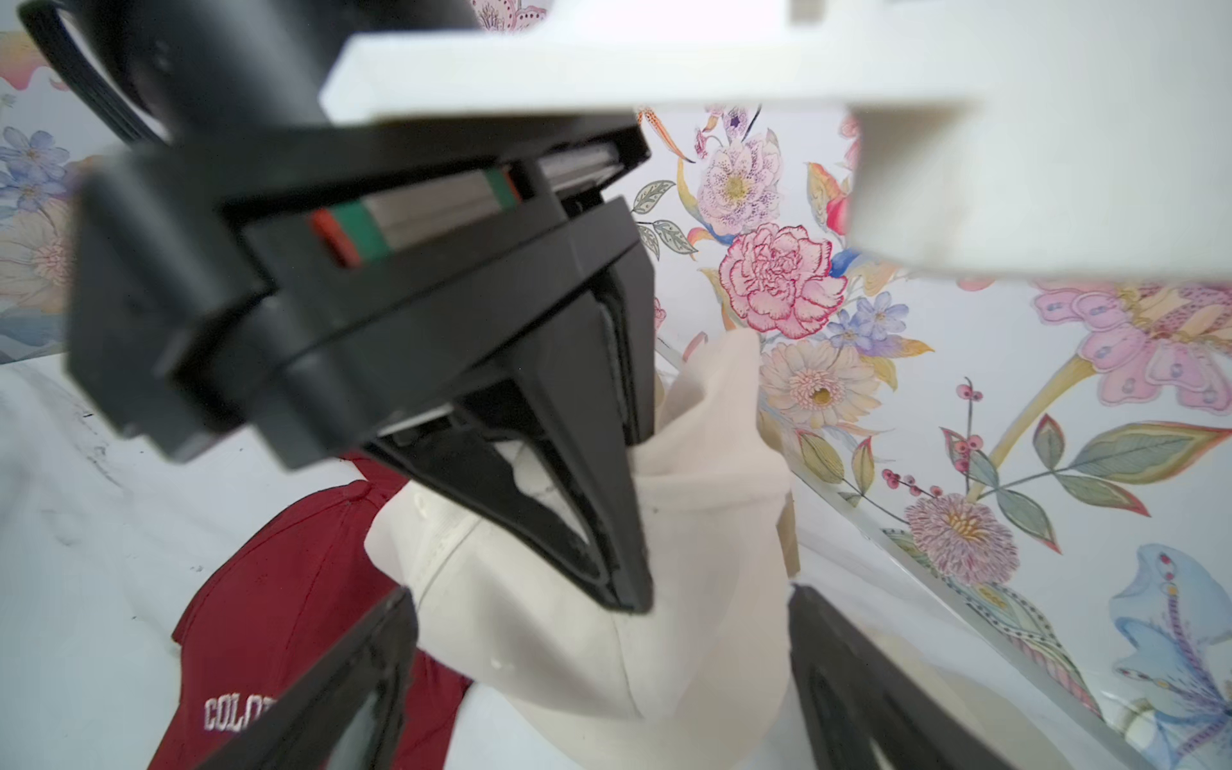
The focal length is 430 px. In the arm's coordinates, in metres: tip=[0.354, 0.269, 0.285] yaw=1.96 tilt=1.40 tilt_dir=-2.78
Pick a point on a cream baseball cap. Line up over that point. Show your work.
Cream baseball cap: at (600, 653)
Spot straight below the gripper: (604, 615)
Offset right in the image: about 0.003 m
Offset up in the image: about 0.003 m
Image right, in the arm's axes = (cos(yaw), sin(yaw)) = (cos(1.96), sin(1.96)) = (-0.379, 0.925)
Image up, in the arm's axes = (-sin(yaw), cos(yaw)) = (-0.925, -0.379)
Move = offset right * image right + offset up * image up = 0.003 * (-0.379, 0.925) + 0.003 * (-0.925, -0.379) = (-0.004, 0.002) m
New position = tip + move = (0.354, 0.269) + (-0.004, 0.002) = (0.350, 0.271) m
Length of the move = sqrt((-0.004)^2 + 0.002^2) = 0.004 m
Already lined up (within 0.02 m)? 0.004 < 0.02, so yes
